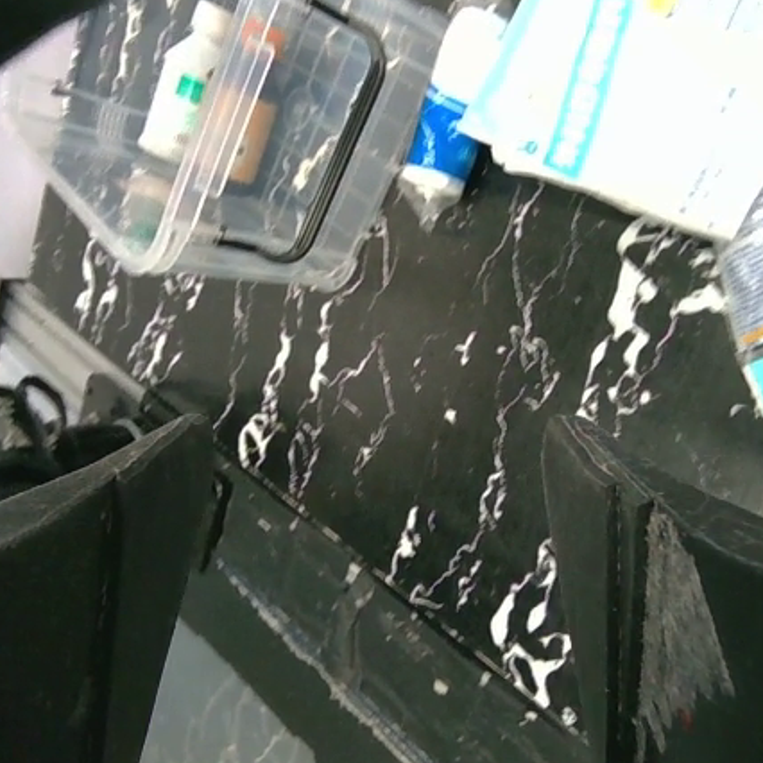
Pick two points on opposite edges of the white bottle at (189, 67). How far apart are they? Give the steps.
Real span ≈ 9.8 cm
Edge pixels: (155, 154), (214, 4)
Apparent span = √((214 - 155)² + (154 - 4)²) = 161 px
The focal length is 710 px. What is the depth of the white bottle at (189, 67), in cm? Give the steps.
Distance = focal length · real span / apparent span = 710 · 9.8 / 161 = 43.2 cm
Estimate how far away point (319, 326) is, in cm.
40.8
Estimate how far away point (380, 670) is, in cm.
37.1
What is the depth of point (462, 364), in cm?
34.2
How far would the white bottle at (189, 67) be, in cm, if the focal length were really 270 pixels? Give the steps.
Distance = focal length · real span / apparent span = 270 · 9.8 / 161 = 16.4 cm
